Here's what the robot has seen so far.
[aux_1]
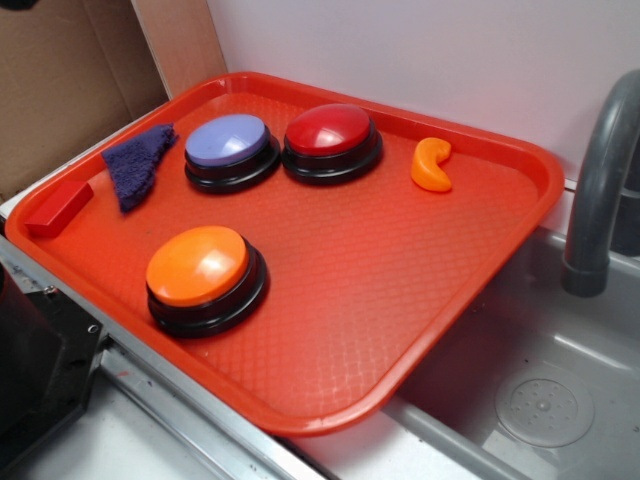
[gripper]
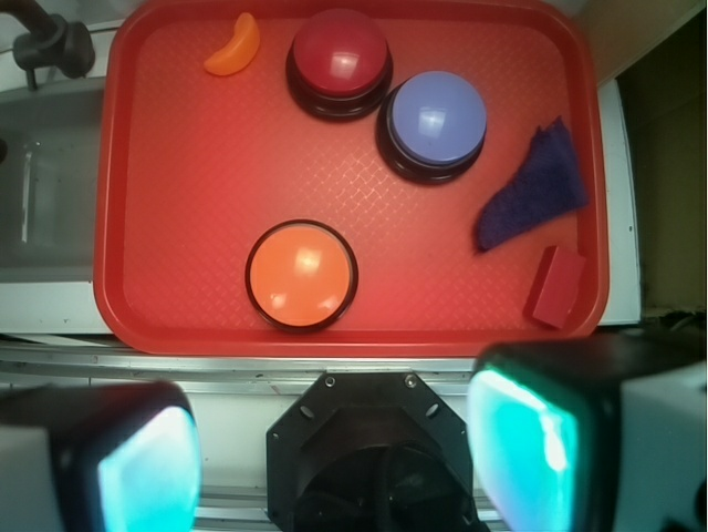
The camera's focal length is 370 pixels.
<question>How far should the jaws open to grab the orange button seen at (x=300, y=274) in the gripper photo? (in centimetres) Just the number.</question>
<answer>7.8</answer>
